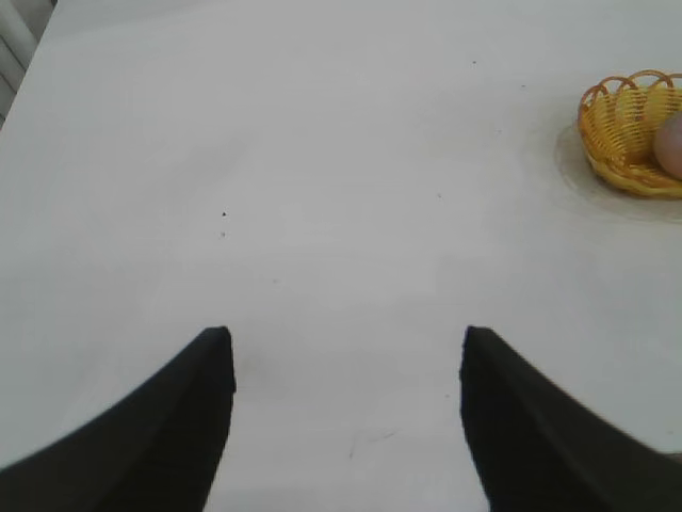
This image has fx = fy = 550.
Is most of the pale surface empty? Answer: Yes, most of it is empty.
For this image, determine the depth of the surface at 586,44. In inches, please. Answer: 21.9 in
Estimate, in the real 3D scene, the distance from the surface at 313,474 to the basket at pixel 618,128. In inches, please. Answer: 13.8 in
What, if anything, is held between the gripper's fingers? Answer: Nothing; the gripper is open and empty.
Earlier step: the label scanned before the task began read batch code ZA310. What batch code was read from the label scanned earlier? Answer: The batch code was ZA310.
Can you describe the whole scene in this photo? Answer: A mostly bare, pale white surface fills the view, with a few small dark specks and faint marks on it. At the right edge is a yellow woven basket with a looped rim, holding a rounded pinkish-brown object. Two dark gripper fingers reach in from the bottom.
